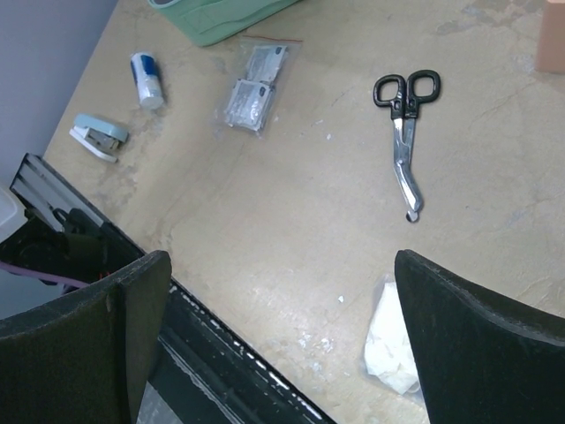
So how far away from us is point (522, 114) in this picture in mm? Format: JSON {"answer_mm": 318}
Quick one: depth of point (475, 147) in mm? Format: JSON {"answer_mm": 330}
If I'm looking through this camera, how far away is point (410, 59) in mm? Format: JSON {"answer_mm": 374}
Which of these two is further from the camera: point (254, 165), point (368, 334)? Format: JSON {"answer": "point (254, 165)"}
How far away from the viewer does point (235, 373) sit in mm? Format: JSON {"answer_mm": 398}
